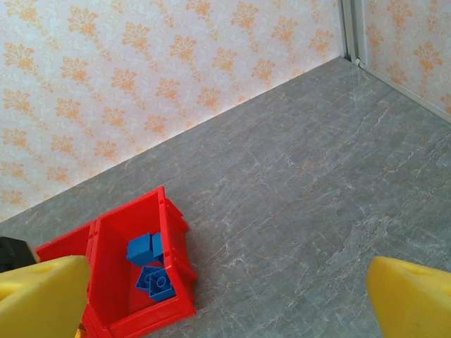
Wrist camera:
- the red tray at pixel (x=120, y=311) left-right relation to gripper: left
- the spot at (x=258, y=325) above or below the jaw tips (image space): below
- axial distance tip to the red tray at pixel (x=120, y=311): 0.176 m
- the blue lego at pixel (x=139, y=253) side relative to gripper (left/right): left
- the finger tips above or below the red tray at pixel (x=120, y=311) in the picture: above
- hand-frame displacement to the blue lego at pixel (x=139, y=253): 0.132 m left, 0.221 m down, 0.242 m forward
